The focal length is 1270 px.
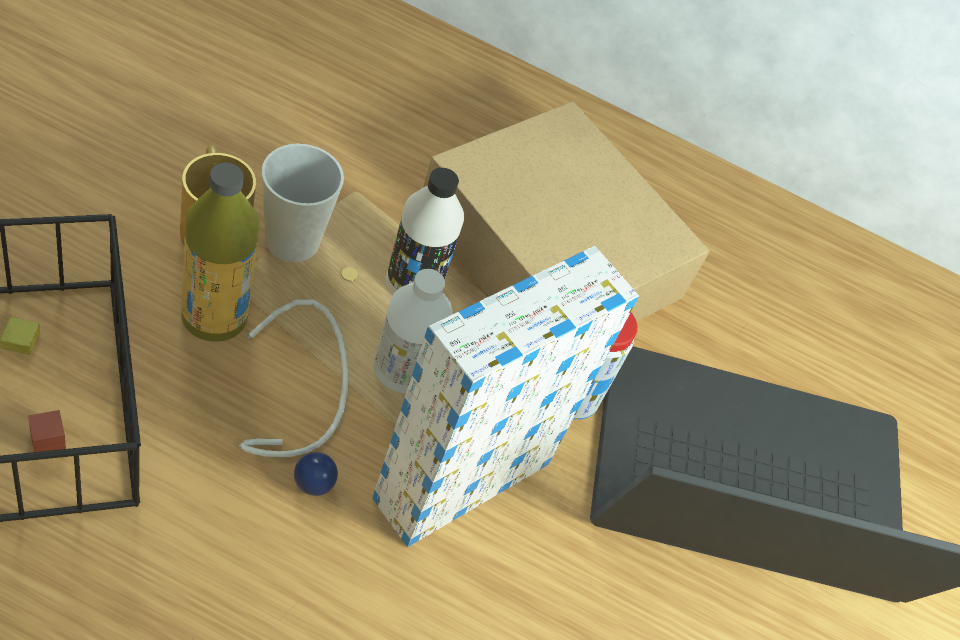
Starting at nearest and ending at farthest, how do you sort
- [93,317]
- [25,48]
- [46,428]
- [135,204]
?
1. [46,428]
2. [93,317]
3. [135,204]
4. [25,48]

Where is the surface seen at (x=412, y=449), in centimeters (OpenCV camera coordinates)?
(-6.1, 11.6, 113.7)

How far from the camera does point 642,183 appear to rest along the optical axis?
1467mm

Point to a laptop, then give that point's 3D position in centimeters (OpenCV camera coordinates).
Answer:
(767,460), at (31.2, 15.2, 137.7)

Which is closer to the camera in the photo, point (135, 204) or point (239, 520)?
point (239, 520)

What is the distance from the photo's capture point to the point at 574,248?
54.57 inches

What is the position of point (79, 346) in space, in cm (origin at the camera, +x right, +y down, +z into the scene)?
(-40.6, 2.7, 128.7)

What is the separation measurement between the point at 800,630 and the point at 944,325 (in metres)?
0.492

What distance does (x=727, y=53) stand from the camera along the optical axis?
5.058 feet

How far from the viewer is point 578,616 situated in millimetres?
1235

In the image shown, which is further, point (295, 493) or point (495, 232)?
point (495, 232)

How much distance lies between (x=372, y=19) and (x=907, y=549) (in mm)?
955

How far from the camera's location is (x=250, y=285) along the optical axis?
128.8 centimetres

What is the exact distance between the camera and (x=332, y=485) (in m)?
1.230

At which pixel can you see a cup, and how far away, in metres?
(300, 183), 1.396 metres

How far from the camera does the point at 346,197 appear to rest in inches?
58.18

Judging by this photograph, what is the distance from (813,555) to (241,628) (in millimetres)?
546

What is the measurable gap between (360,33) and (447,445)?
752mm

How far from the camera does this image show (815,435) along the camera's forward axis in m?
1.412
